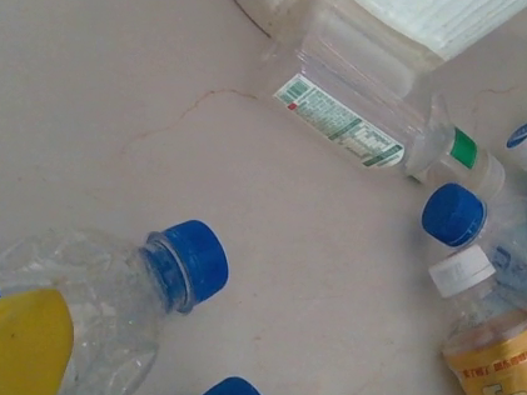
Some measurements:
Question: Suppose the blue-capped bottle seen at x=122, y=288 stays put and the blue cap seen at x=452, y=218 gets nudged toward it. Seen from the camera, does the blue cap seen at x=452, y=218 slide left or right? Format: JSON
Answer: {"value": "left"}

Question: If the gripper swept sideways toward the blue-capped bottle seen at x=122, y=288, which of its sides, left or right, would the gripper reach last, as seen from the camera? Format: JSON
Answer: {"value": "left"}

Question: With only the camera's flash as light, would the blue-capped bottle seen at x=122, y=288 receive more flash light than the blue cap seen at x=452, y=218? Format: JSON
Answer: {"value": "yes"}

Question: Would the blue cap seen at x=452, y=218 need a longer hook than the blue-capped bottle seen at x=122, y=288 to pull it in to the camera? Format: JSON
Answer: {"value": "yes"}

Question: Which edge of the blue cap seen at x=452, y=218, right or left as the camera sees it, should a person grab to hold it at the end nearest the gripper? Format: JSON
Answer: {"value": "left"}

